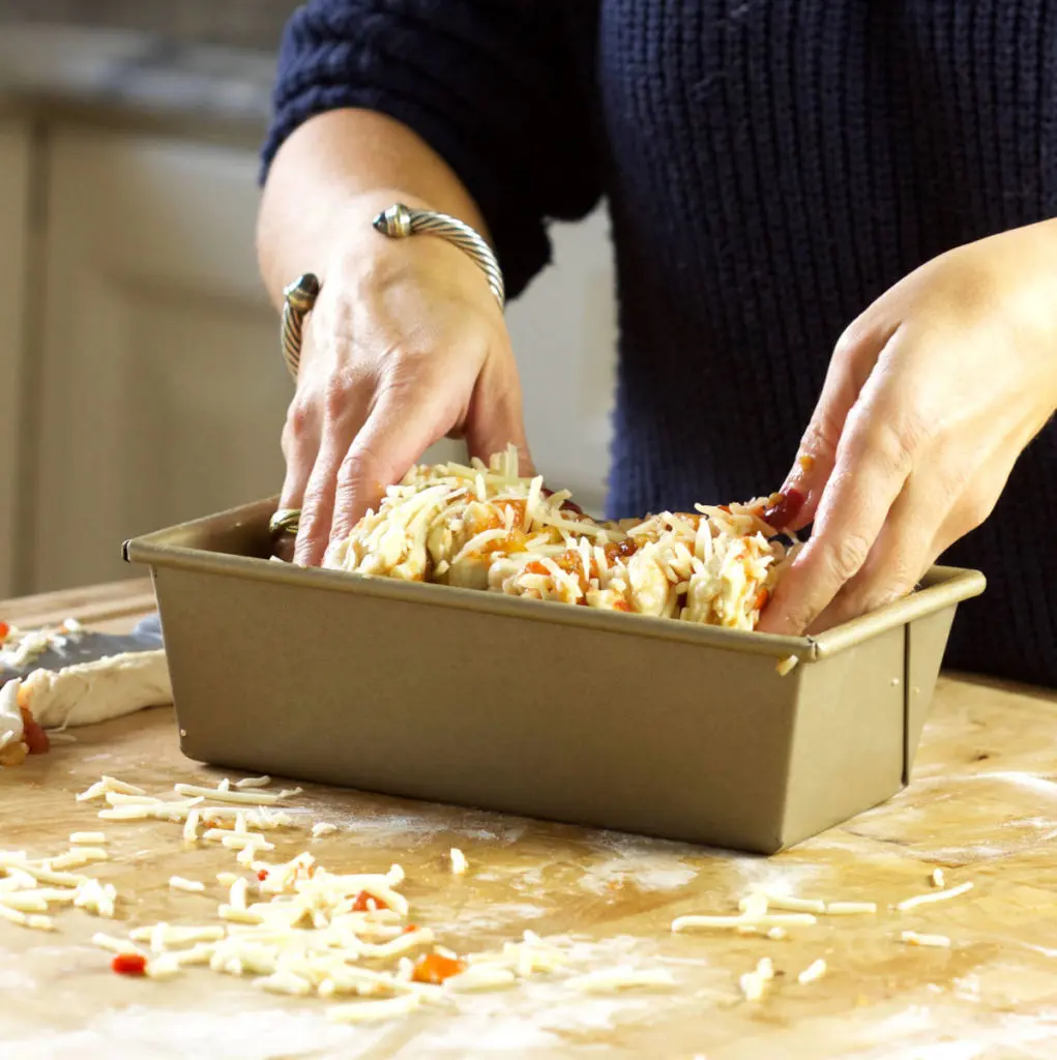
If I'm looking through this camera, how far away is the spot at (816, 452) (inches)? -> 30.1 inches or so.
Looking at this photo, what's the depth of the silver cuff bracelet (inches)? -> 34.1 inches from the camera.
Would you say the spot at (699, 123) is behind the spot at (679, 526), depth-wise, from the camera's view? True or false? -> True.
the depth at the metal baking pan at (537, 697) (inches)? -> It's about 28.4 inches away.
Work out how far the spot at (667, 685) is from the camera's viewpoint. (Unit: inches) -> About 27.8 inches from the camera.
Distance between the silver cuff bracelet at (394, 230) and the metal baking pan at (537, 697) please
(Unit: inches) -> 8.2 inches or so.
